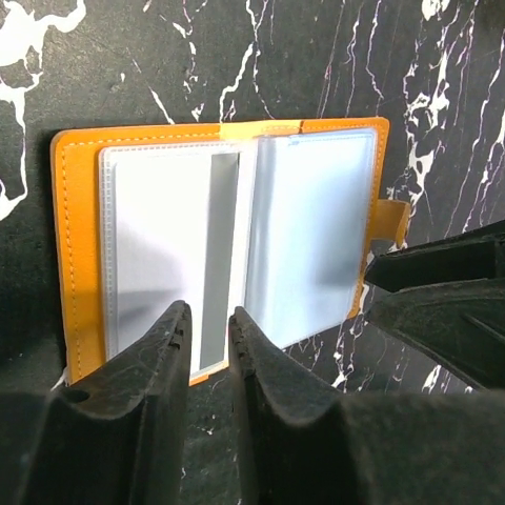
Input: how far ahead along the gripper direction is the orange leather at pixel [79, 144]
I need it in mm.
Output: 23mm.
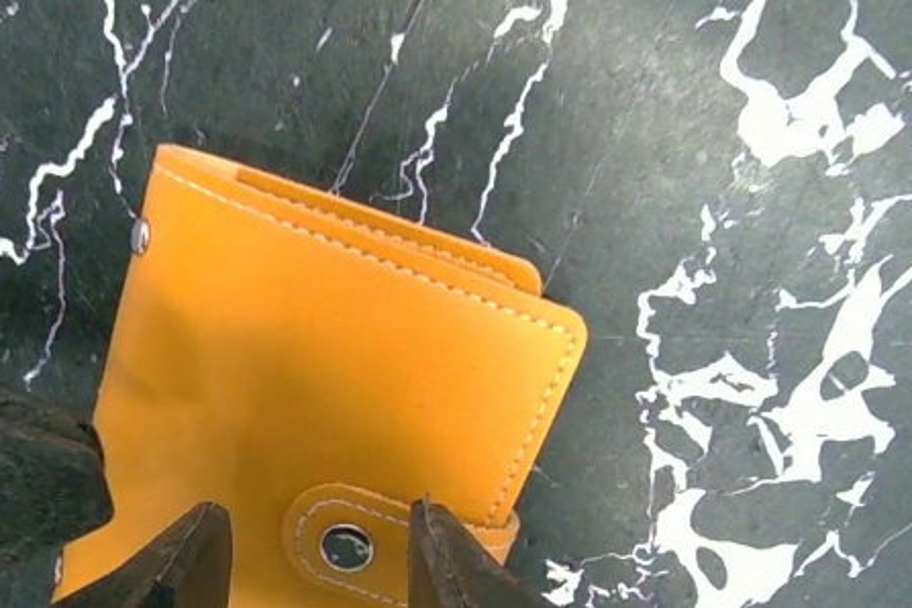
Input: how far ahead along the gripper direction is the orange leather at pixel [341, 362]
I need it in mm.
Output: 22mm.
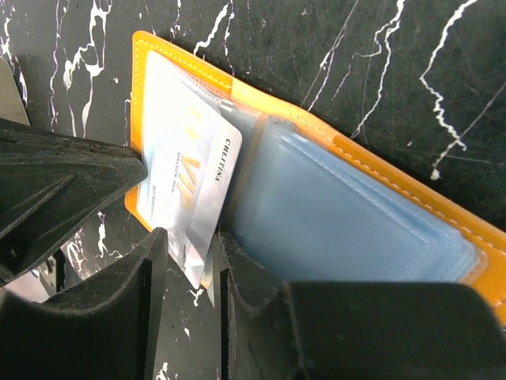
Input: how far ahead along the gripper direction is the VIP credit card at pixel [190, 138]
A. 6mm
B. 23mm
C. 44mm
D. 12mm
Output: B
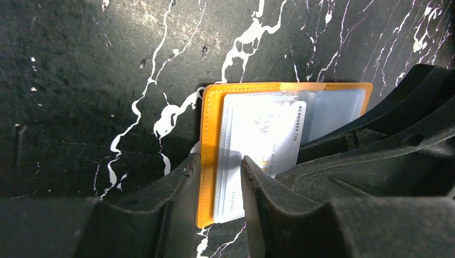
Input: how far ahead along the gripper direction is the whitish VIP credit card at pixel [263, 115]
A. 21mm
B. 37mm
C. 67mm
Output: A
